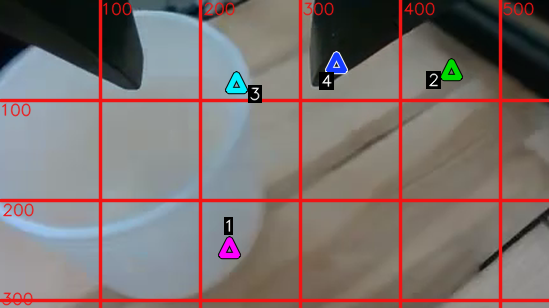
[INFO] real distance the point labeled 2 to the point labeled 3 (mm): 160
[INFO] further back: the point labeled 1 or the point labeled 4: point labeled 1
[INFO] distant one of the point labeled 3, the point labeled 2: point labeled 2
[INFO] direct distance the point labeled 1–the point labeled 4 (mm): 94
